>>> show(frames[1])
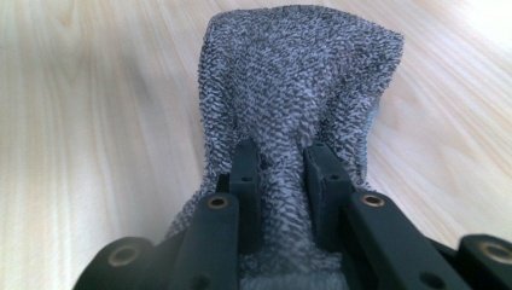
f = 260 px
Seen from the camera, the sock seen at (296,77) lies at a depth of 9.4 centimeters.
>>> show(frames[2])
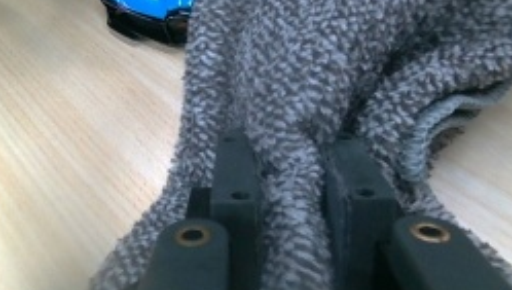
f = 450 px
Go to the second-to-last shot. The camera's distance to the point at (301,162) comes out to 8.6 centimeters.
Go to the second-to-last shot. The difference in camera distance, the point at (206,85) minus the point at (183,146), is -3.7 centimeters.
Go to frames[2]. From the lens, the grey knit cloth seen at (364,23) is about 8.3 centimeters away.
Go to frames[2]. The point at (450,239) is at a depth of 6.5 centimeters.
